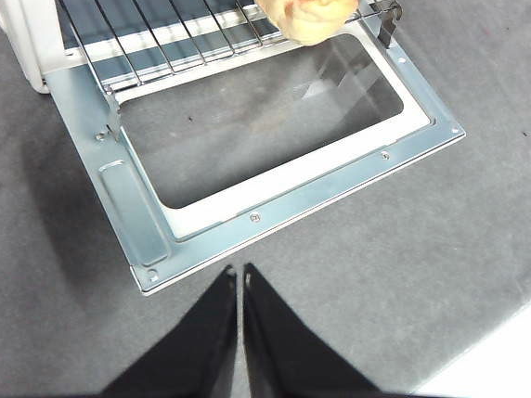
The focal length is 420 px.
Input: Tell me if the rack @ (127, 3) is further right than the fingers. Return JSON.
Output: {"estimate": false}
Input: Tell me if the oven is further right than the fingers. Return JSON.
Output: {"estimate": false}
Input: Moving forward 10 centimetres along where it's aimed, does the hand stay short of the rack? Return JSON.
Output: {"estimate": true}
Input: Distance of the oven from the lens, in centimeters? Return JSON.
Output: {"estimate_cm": 34.9}
